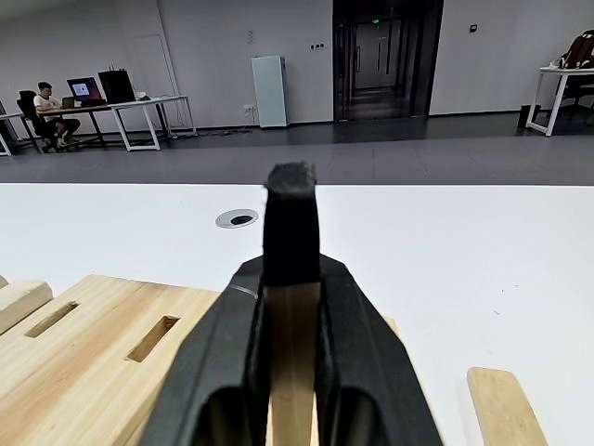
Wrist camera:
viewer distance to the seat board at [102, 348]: 16.5cm
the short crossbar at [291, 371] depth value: 7.6cm
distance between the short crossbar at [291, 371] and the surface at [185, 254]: 26.4cm
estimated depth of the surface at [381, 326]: 6.3cm
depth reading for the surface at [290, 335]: 7.2cm
